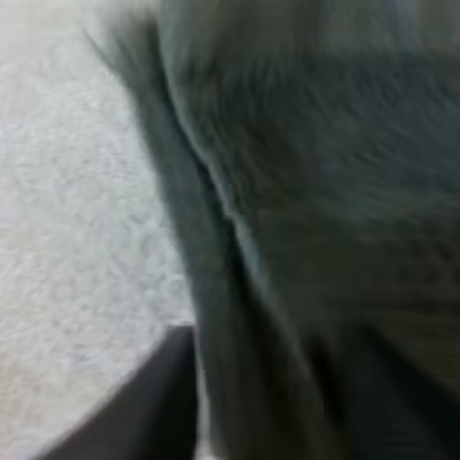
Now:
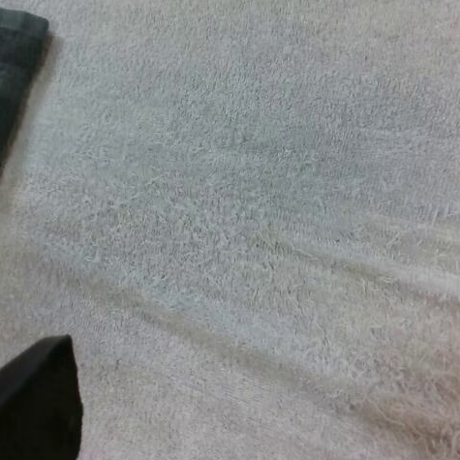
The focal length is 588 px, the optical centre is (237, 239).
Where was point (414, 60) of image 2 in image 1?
out of view
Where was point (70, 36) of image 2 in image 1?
out of view
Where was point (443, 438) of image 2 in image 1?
out of view
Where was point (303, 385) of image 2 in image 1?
out of view
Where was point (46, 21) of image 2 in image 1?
out of view
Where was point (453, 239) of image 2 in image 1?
out of view
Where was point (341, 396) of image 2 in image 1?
out of view
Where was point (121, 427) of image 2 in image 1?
out of view
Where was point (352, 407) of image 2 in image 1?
out of view
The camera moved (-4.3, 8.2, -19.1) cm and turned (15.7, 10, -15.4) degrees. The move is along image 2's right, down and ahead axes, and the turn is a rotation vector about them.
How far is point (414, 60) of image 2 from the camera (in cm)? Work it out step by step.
Match in image 1: out of view, so can't triangulate
Depth by eye ≈ 36.2 cm
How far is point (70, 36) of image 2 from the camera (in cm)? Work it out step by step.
Match in image 1: out of view, so can't triangulate
Depth by eye ≈ 49.4 cm
